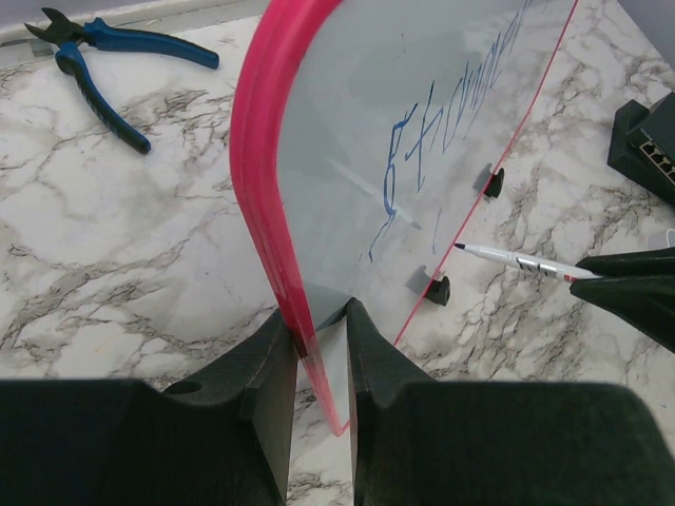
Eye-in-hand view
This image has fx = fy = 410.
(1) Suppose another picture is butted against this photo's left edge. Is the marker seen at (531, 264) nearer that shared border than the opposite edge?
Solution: No.
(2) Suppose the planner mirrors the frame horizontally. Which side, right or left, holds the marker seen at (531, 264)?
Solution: Left.
